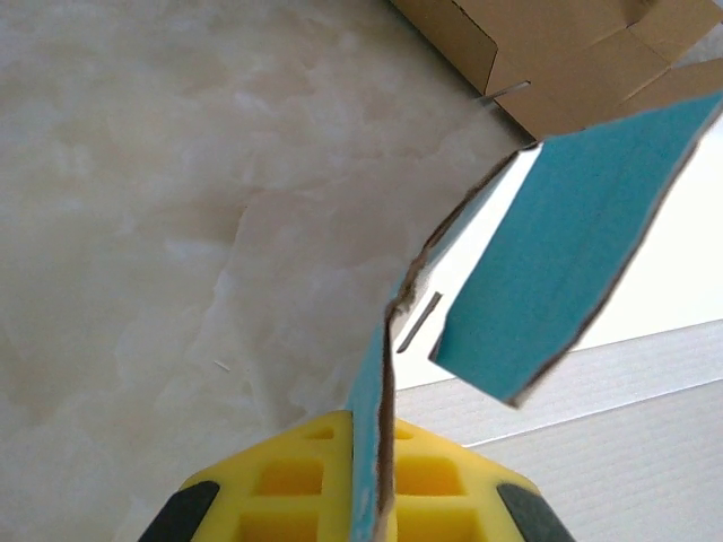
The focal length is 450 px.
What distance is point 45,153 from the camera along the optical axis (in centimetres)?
17.7

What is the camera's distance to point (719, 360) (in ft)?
0.738

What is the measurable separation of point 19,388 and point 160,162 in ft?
0.332

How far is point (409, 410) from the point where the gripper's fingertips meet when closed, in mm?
84

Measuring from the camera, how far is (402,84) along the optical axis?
10.02 inches

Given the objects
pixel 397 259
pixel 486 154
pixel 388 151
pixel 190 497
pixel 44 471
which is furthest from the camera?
pixel 486 154

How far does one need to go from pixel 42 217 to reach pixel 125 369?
2.69 inches

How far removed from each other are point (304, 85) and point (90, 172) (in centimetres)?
11.3

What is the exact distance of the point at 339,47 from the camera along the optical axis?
25.2 centimetres

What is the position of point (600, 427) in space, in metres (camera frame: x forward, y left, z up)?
(0.196, -0.110, -0.068)

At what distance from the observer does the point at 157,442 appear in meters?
0.147

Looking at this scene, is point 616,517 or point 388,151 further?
point 388,151

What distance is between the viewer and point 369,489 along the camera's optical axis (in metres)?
0.061

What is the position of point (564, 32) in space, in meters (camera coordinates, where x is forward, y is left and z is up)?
(0.329, -0.158, 0.182)

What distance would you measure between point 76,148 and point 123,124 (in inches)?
0.88

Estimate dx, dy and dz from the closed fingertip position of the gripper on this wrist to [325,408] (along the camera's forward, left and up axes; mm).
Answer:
(73, 11, -16)

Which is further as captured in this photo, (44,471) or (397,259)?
(397,259)

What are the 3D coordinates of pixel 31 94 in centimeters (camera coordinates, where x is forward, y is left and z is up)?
(18.6, 13.7, 7.6)

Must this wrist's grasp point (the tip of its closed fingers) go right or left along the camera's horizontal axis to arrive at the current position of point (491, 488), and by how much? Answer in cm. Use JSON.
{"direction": "right", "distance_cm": 1.9}

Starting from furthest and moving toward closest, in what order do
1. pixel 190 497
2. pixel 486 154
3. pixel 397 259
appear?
1. pixel 486 154
2. pixel 397 259
3. pixel 190 497

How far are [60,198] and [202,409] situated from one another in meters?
0.100

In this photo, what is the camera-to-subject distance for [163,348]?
160 mm

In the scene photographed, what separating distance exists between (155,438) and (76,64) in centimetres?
16.8

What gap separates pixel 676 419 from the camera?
0.682 ft

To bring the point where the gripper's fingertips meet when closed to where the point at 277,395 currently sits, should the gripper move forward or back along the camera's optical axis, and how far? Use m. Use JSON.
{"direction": "forward", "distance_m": 0.071}

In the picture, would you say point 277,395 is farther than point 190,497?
Yes

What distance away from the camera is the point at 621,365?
212mm
